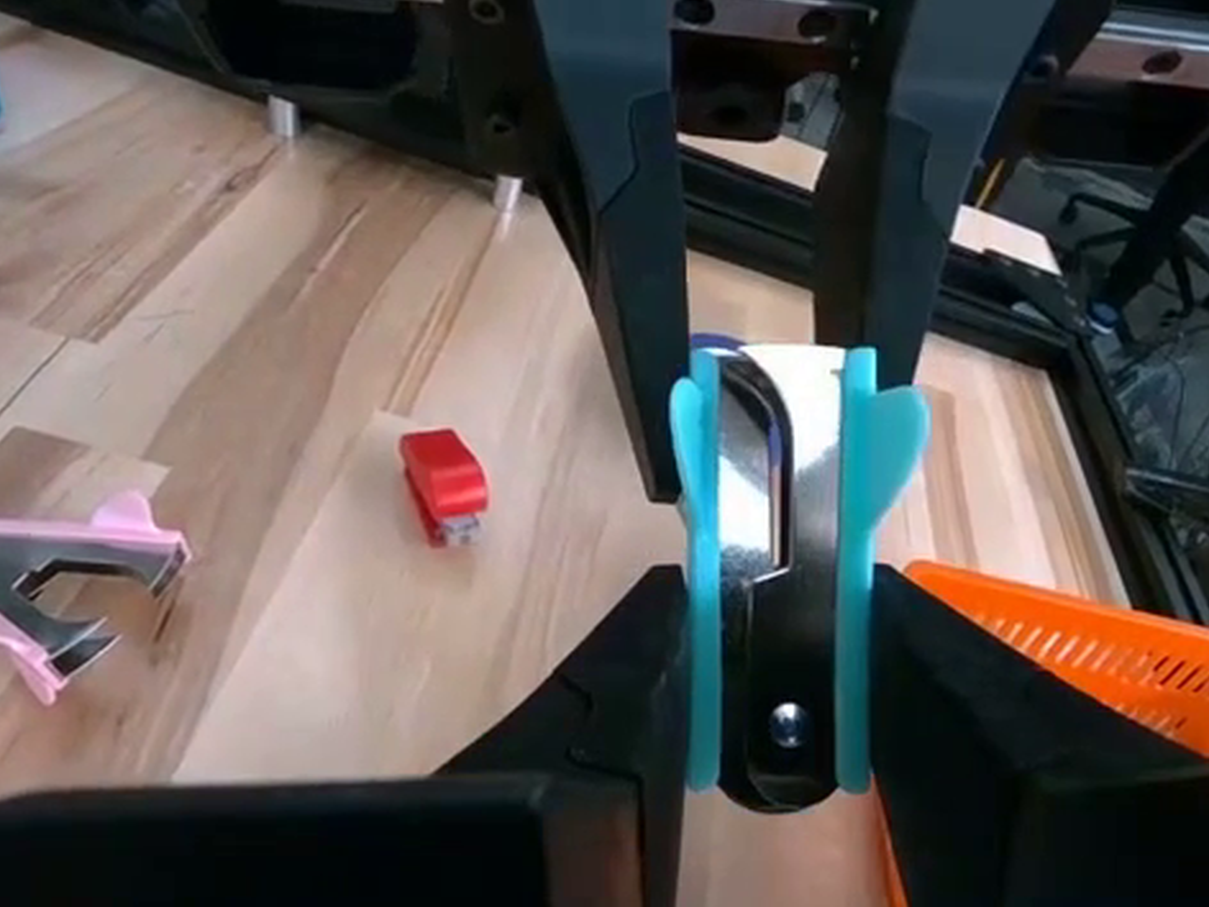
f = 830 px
What width must the gripper clear to close on the small red stapler at (441, 488)? 2.2 centimeters
Q: distance between the small red stapler at (441, 488) and the pink staple remover at (44, 590)? 10.1 centimeters
What distance separates the small red stapler at (441, 488) from the camera? 25.3 centimeters
